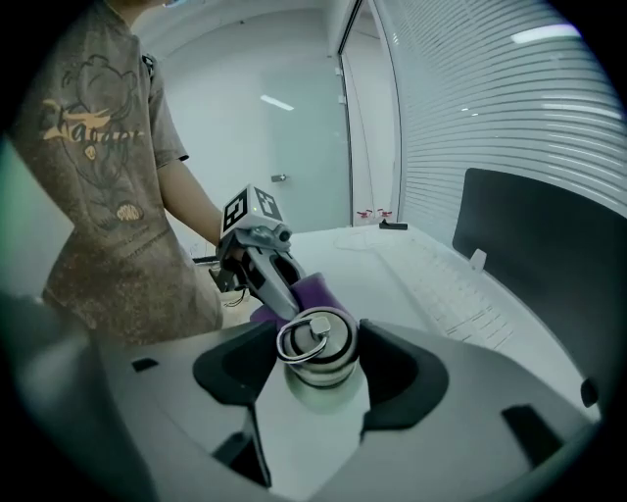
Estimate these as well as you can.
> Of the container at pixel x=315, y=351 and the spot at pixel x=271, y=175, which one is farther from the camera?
the spot at pixel x=271, y=175
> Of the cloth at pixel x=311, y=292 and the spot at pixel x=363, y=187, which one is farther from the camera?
the spot at pixel x=363, y=187
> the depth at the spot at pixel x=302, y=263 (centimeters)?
42.5 cm
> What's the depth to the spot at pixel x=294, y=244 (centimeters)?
54.5 cm
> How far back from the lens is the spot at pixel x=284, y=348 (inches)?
3.3 in
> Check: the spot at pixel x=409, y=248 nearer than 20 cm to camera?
nope
